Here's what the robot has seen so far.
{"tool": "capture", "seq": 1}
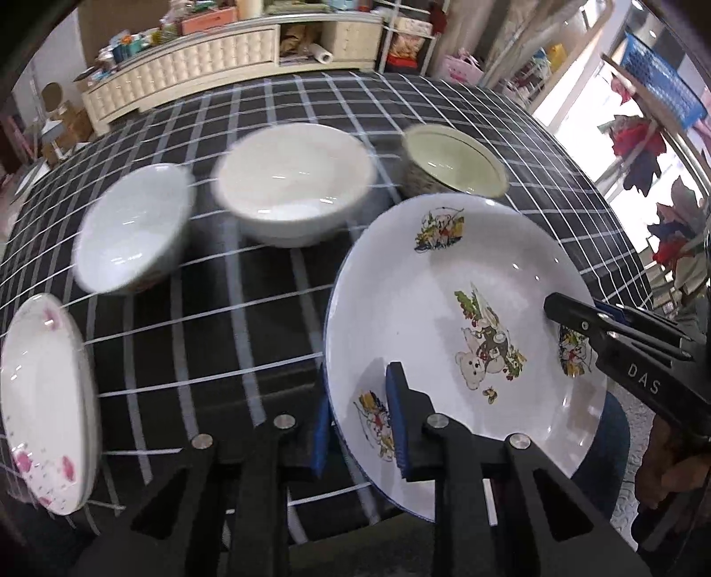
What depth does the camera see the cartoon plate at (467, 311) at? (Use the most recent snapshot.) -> 14.9 cm
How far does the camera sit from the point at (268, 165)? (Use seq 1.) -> 19.8 cm
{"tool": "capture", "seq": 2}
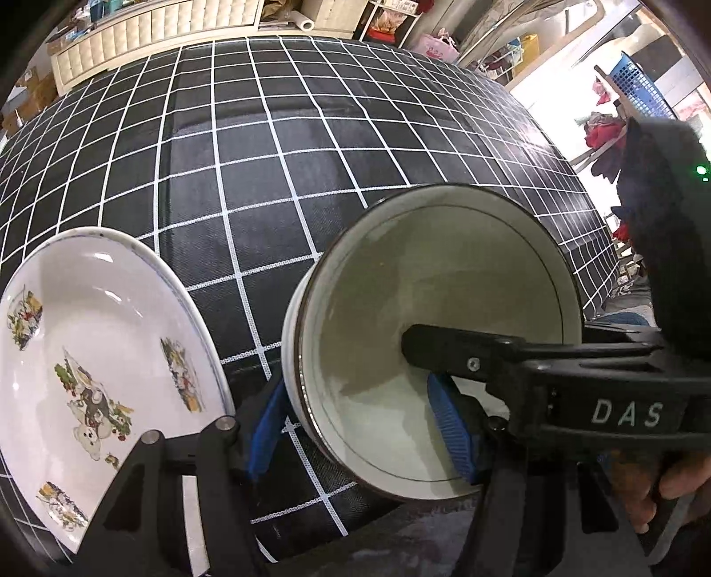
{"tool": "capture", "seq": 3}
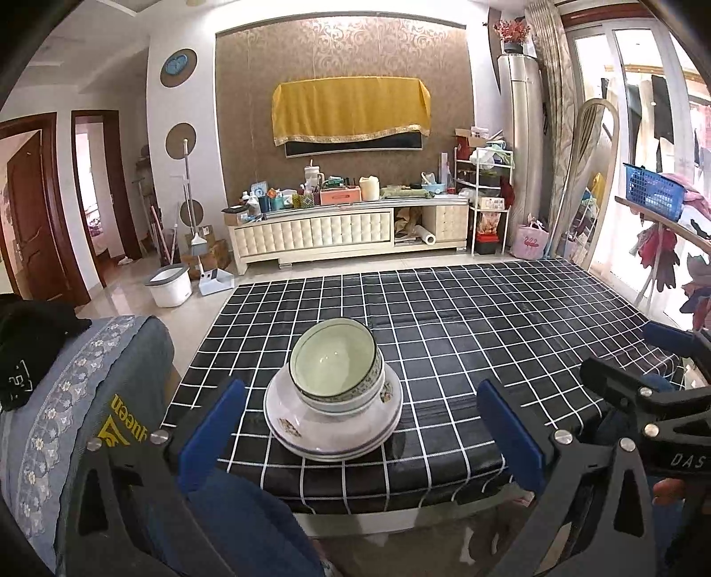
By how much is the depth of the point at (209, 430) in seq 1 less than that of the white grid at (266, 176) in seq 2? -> 3.4 cm
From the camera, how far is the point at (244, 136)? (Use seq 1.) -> 26.2 cm
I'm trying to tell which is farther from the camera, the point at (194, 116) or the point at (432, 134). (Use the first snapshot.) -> the point at (194, 116)
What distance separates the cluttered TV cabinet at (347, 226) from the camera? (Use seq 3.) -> 184.0 cm
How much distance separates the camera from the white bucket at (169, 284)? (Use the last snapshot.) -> 142.7 cm
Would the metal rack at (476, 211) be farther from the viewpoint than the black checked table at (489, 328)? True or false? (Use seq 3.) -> true
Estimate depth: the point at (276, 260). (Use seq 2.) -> 16.4 cm
